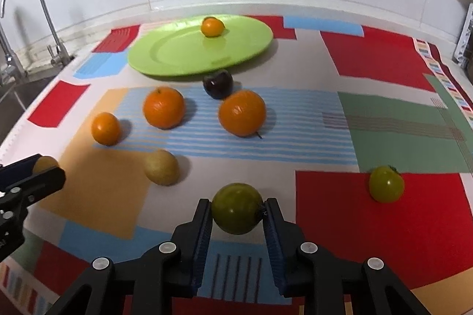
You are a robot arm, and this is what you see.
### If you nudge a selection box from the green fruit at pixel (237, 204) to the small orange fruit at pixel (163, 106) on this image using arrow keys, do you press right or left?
Left

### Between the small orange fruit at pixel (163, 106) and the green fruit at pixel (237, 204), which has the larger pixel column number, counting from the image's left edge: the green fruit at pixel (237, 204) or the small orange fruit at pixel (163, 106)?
The green fruit

